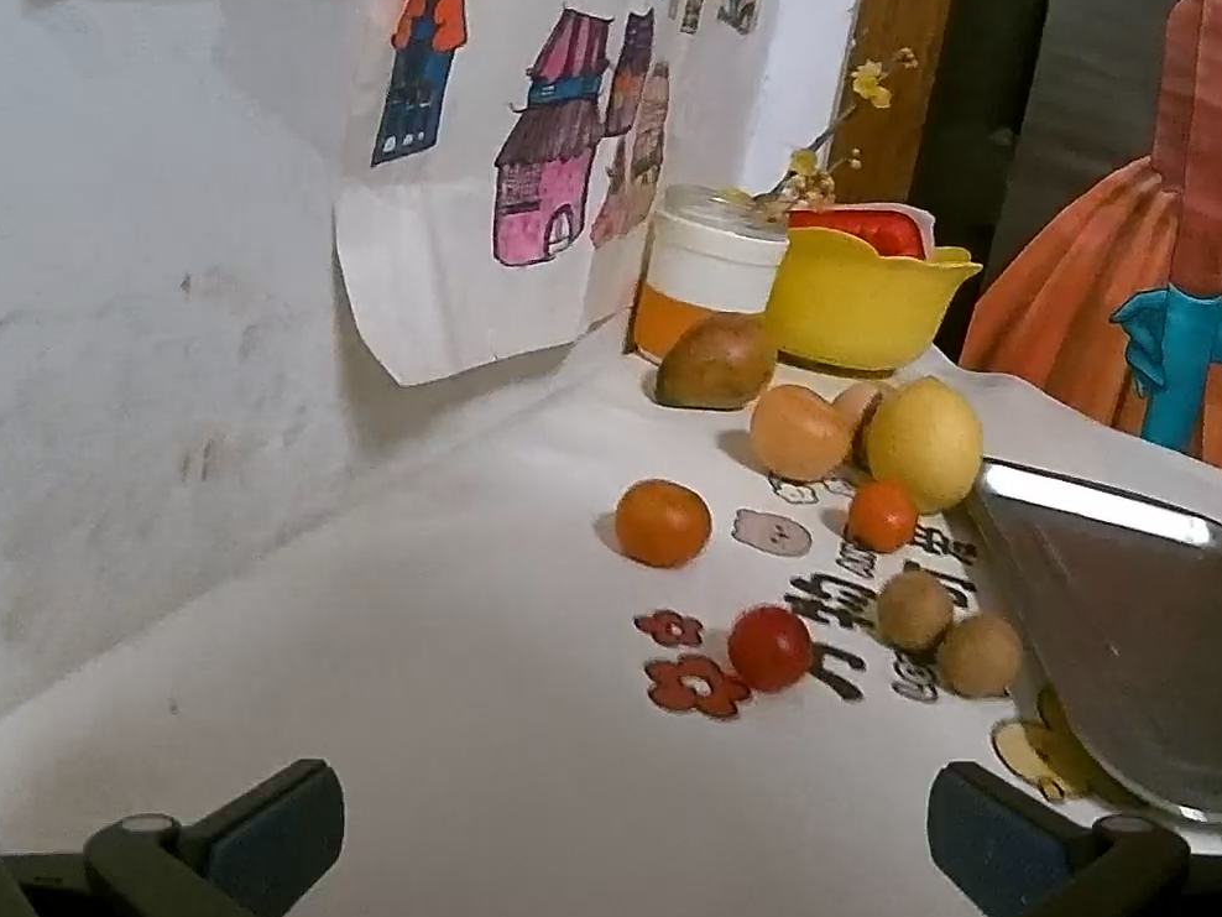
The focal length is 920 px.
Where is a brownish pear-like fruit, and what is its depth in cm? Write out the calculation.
Position in the image: (717, 360)
Edge pixels: (661, 361), (776, 361)
Size in pixels = 776 − 661 = 115 px
Real size ≈ 6.4 cm
Depth = focal length × real size ÷ size in pixels = 920 × 6.4 ÷ 115 = 51.2 cm
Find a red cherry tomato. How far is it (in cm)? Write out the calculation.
Position in the image: (769, 649)
Edge pixels: (750, 609), (789, 686)
Size in pixels = √((789 − 750)² + (686 − 609)²) = 86 px
Real size ≈ 2.5 cm
Depth = focal length × real size ÷ size in pixels = 920 × 2.5 ÷ 86 = 26.7 cm
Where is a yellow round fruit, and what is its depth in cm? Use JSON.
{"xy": [924, 447], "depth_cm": 40.4}
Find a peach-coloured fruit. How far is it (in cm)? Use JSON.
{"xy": [800, 432], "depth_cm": 41.1}
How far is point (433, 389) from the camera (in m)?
0.35
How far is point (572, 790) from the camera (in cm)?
20.9
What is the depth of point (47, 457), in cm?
17.9
